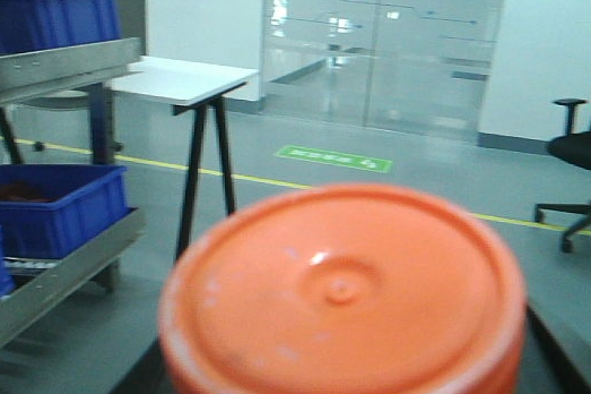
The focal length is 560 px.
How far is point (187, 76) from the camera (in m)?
2.198
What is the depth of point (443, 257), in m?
0.083
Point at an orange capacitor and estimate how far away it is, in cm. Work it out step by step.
Location: (341, 322)
Endpoints: (159, 329), (522, 329)
Span in the image = 522 - 159 = 363 px
Real span ~ 4.9 cm
Distance = focal length * real span / span in the image = 560 * 4.9 / 363 = 7.6 cm
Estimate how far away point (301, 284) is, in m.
0.080
